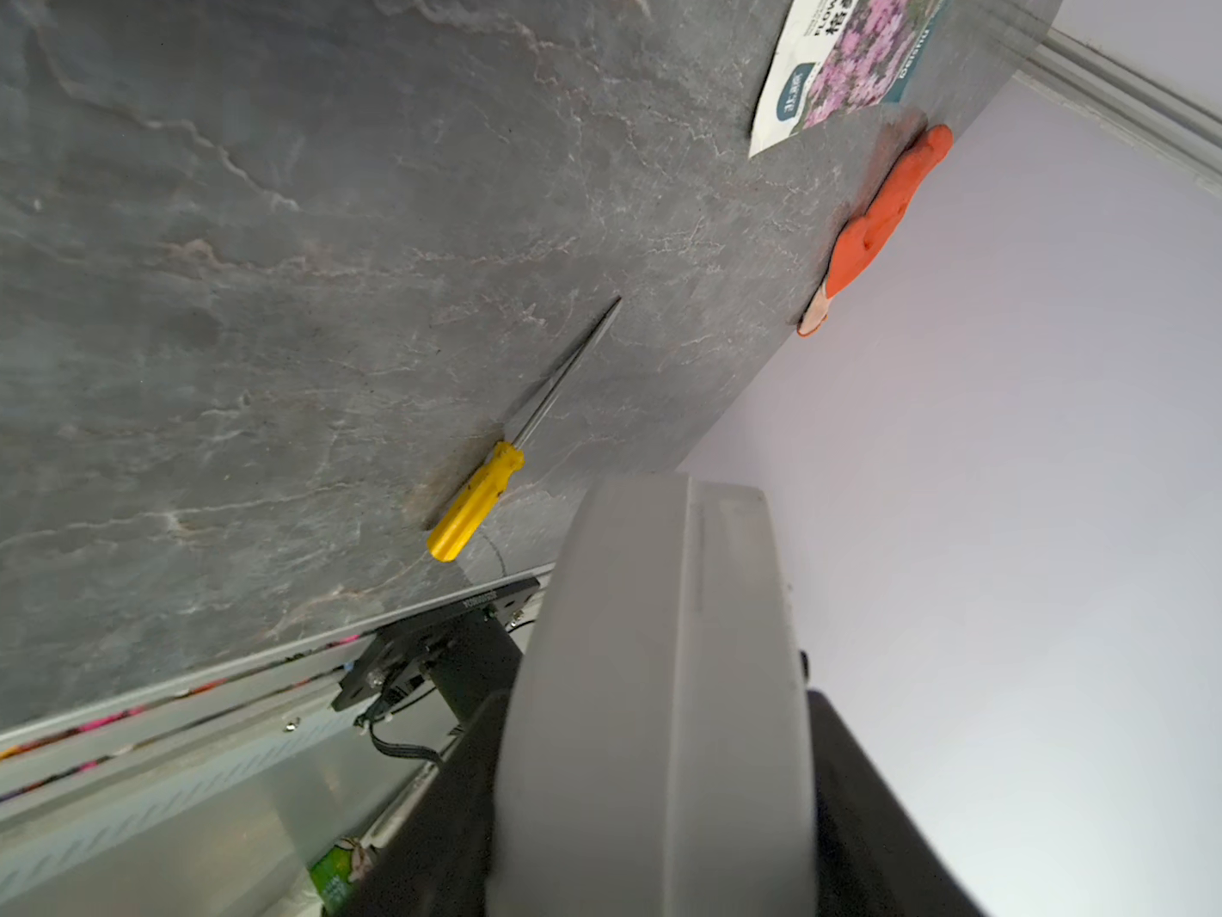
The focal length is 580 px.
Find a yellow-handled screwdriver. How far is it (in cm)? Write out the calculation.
Position in the image: (472, 506)
Edge pixels: (435, 558), (619, 298)
Apparent size = √((619 - 435)² + (558 - 298)²) = 319 px
True size ≈ 16.0 cm
Distance = focal length · true size / apparent size = 580 · 16.0 / 319 = 29.1 cm
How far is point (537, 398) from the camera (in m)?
0.306
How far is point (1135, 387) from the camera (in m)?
0.603
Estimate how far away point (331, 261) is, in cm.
16.1
